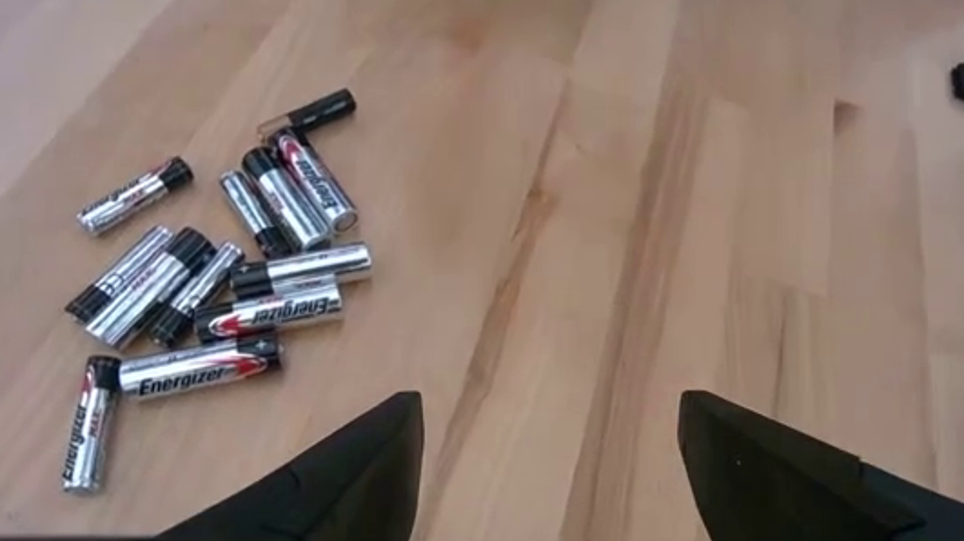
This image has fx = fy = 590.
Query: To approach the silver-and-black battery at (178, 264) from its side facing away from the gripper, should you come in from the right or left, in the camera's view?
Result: Left
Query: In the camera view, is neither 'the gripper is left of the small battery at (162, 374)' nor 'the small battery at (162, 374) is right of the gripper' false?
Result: No
